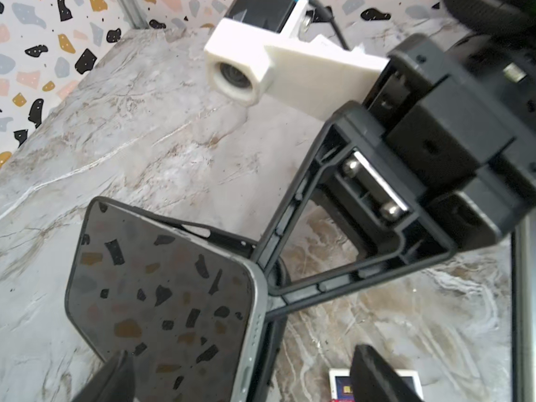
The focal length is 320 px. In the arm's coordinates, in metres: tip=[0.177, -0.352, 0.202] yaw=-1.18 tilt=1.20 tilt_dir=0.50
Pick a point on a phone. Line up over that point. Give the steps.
Phone: pixel (167, 305)
Spot straight below the gripper: (260, 394)
Gap right in the picture ≈ -0.034 m
Gap up in the picture ≈ 0.028 m
Picture right, in the arm's axes = (cos(yaw), sin(yaw)) = (cos(-1.18), sin(-1.18)) = (0.381, -0.925)
Picture up, in the arm's axes = (-sin(yaw), cos(yaw)) = (0.925, 0.381)
Move = gap right · picture right + gap up · picture up = -0.034 · (0.381, -0.925) + 0.028 · (0.925, 0.381) = (0.013, 0.042) m
Target = tip + move = (0.177, -0.352) + (0.013, 0.042) = (0.190, -0.310) m
Length of the move = √(0.013² + 0.042²) = 0.044 m
Already lined up (within 0.02 m)? 0.044 ≥ 0.02, so no
